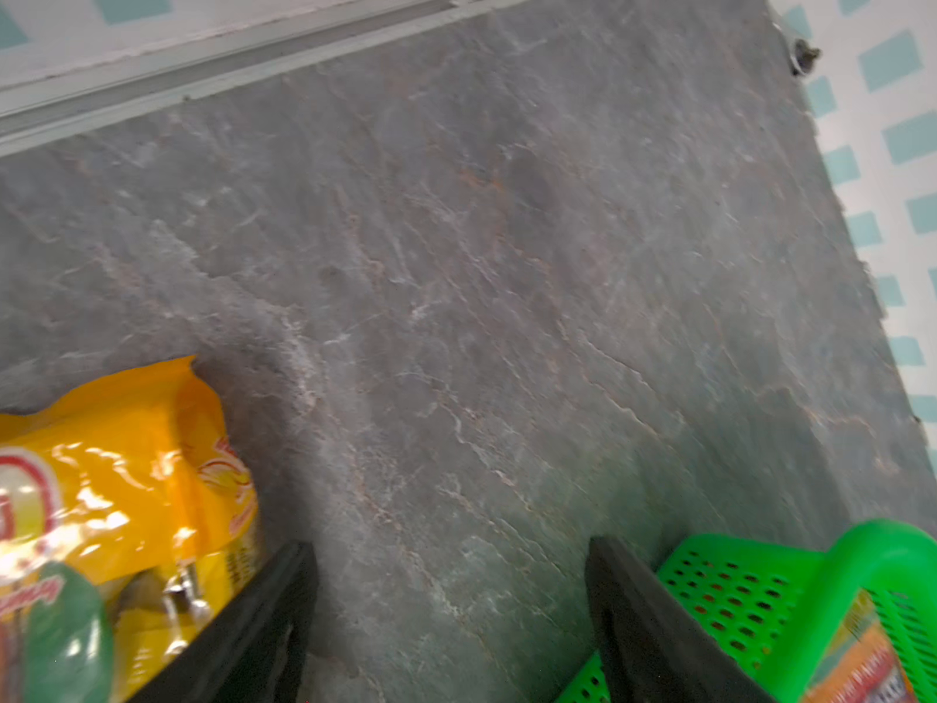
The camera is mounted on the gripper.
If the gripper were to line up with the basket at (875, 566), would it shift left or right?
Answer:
right
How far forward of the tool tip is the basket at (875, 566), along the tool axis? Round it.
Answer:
4 cm
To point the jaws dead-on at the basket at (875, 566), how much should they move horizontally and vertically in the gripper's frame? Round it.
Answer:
right by 18 cm, down by 6 cm
